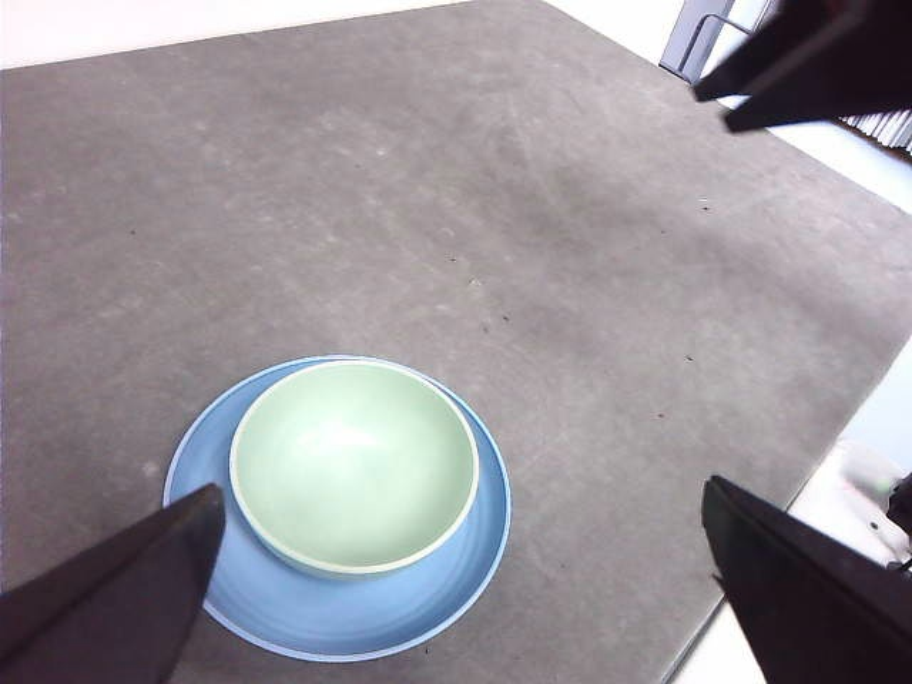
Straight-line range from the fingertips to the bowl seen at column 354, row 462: 30.3 centimeters.
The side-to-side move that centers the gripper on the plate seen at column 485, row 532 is 1.0 centimeters right.
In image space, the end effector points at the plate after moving down.
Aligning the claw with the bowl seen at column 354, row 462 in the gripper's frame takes 7.3 centimeters left and 14.5 centimeters down.
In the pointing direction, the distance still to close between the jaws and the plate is 21.3 centimeters.
